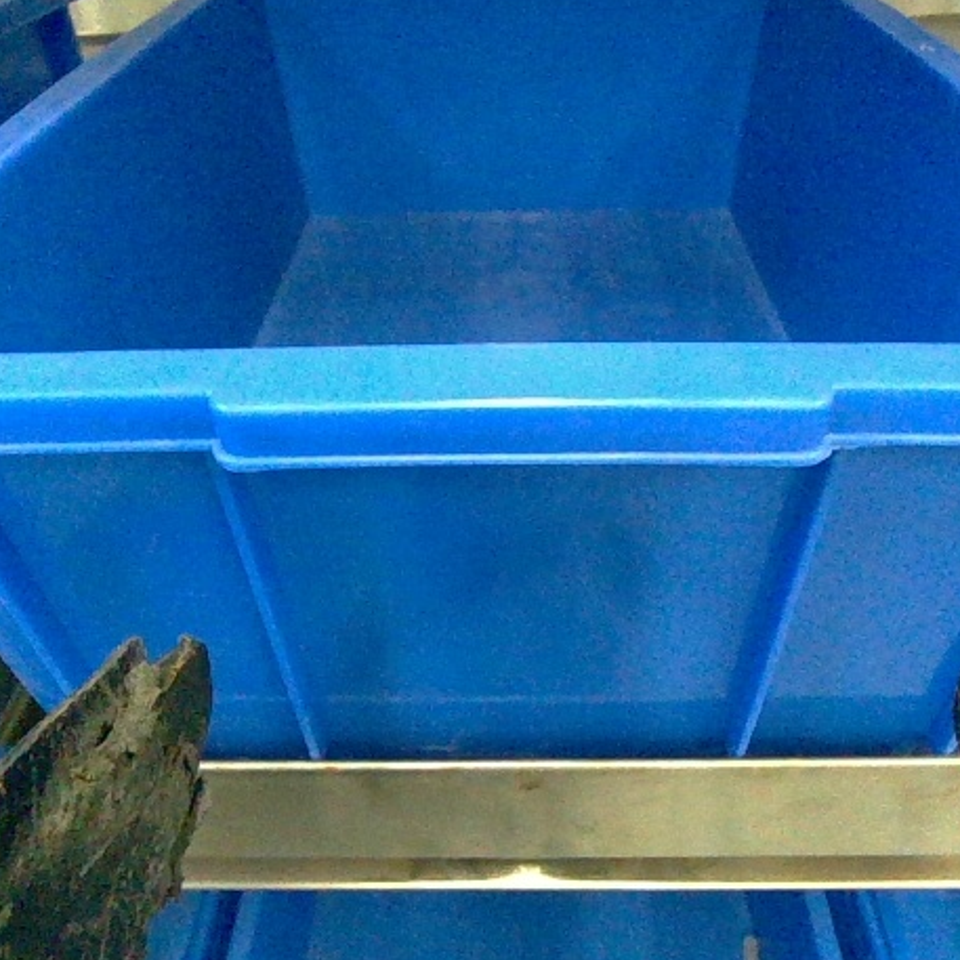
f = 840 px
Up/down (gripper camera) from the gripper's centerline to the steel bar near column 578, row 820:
down
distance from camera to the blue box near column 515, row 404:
6.0 inches
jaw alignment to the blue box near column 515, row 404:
left: 0.3 inches / up: 0.2 inches
